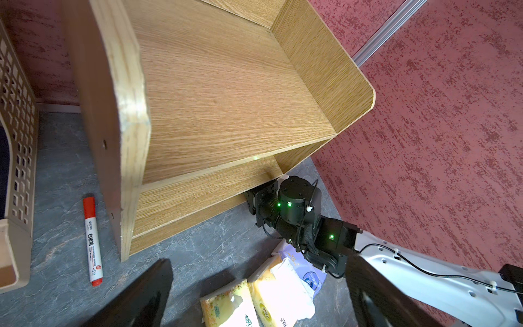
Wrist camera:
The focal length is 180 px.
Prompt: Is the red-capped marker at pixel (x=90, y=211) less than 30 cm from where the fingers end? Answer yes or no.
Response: no

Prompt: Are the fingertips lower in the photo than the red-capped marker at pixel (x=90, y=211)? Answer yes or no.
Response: yes

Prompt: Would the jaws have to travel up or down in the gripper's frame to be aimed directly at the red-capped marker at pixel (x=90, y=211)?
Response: down

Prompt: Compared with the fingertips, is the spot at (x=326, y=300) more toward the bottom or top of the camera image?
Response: bottom

